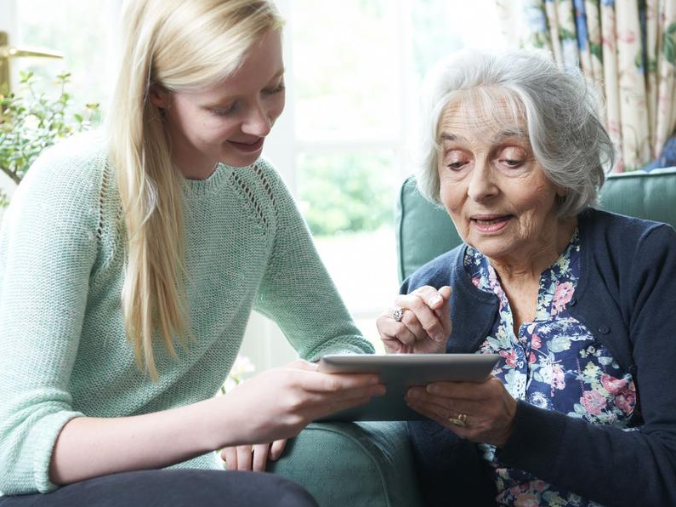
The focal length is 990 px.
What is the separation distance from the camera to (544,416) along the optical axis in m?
1.46

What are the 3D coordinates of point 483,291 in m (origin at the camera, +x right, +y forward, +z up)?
(0.25, 1.68, -0.06)

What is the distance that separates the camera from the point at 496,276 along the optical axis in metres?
1.70

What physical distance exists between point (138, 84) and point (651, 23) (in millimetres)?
1917

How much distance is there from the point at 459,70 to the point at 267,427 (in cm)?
71

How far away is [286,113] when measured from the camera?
3.00 meters

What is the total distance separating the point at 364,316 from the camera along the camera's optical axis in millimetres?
3184

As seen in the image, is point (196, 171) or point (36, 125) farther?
point (36, 125)

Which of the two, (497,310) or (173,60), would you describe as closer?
(173,60)

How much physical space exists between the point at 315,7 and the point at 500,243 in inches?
67.0

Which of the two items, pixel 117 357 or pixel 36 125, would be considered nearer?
pixel 117 357

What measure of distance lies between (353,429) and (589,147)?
60 cm

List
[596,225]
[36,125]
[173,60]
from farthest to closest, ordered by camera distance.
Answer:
1. [36,125]
2. [596,225]
3. [173,60]

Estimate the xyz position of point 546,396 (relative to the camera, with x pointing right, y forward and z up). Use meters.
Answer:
(0.34, 1.59, -0.23)

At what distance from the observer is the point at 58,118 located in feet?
7.61

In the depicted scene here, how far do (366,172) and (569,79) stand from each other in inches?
69.9

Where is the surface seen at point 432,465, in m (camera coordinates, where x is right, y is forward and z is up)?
(0.16, 1.64, -0.35)

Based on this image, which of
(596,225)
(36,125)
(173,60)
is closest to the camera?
(173,60)

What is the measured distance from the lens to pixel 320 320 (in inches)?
65.8

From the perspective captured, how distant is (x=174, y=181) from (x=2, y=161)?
0.86 meters

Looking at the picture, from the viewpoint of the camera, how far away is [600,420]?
1556 millimetres

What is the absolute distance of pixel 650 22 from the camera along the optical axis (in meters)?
2.81

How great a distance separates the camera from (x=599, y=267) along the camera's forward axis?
1.59 meters
